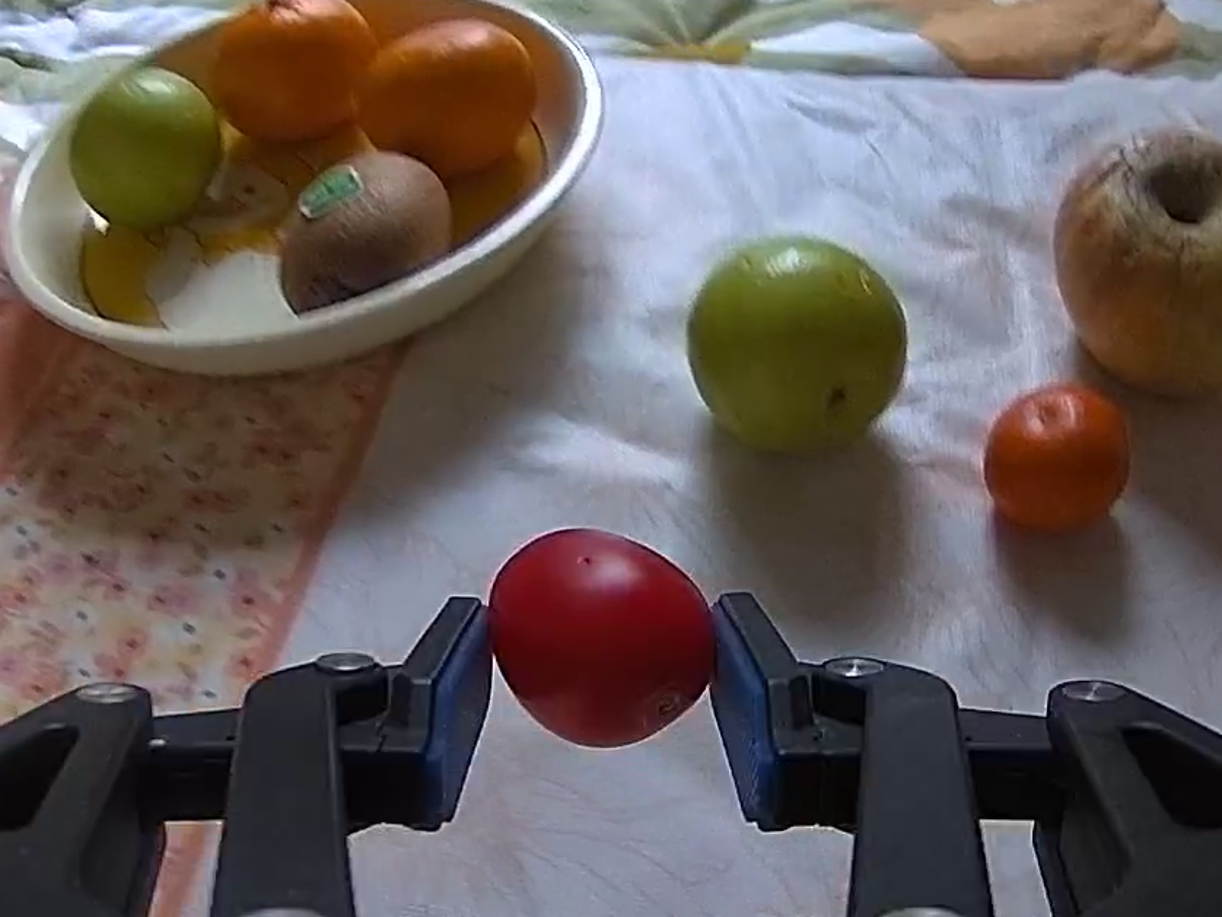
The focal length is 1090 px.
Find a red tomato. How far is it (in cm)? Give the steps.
Position in the image: (601, 634)
Opposite edges: (601, 531), (601, 747)
Span in pixels = 747 - 531 = 216 px
Real span ≈ 2.8 cm
Distance = focal length * real span / span in pixels = 1090 * 2.8 / 216 = 14.1 cm
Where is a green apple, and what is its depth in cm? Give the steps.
Position in the image: (796, 341)
Opposite edges: (686, 344), (907, 344)
Span in pixels = 907 - 686 = 221 px
Real span ≈ 5.4 cm
Distance = focal length * real span / span in pixels = 1090 * 5.4 / 221 = 26.6 cm
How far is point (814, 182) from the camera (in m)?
0.351
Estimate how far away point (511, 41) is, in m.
0.337
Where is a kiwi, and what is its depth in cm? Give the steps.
Position in the image: (363, 228)
Opposite edges: (280, 258), (445, 191)
Span in pixels = sqrt((445 - 280)^2 + (258 - 191)^2) = 178 px
Real span ≈ 4.9 cm
Distance = focal length * real span / span in pixels = 1090 * 4.9 / 178 = 30.0 cm
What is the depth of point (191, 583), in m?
0.257
